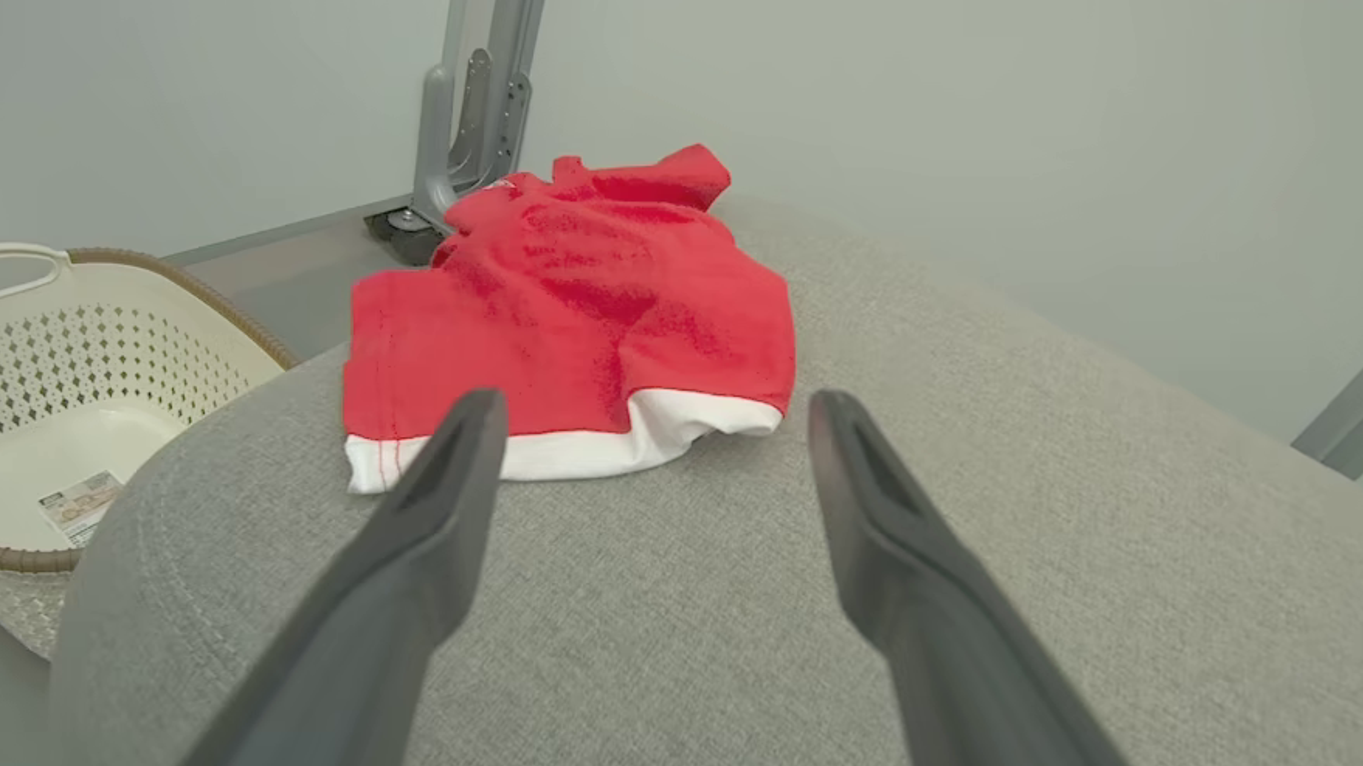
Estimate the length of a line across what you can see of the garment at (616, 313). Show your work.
Real size ≈ 19.0 cm
Edges: (352, 337), (789, 299)
Size in pixels = sqrt((789 - 352)^2 + (337 - 299)^2) = 439 px
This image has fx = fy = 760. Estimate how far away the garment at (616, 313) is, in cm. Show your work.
Distance from the camera = focal length * real size / size in pixels = 760 * 19.0 / 439 = 32.9 cm
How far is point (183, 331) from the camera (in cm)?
64.4
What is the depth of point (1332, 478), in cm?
41.2
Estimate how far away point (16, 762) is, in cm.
43.7
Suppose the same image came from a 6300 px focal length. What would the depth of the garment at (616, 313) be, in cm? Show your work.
Distance from the camera = focal length * real size / size in pixels = 6300 * 19.0 / 439 = 272.7 cm
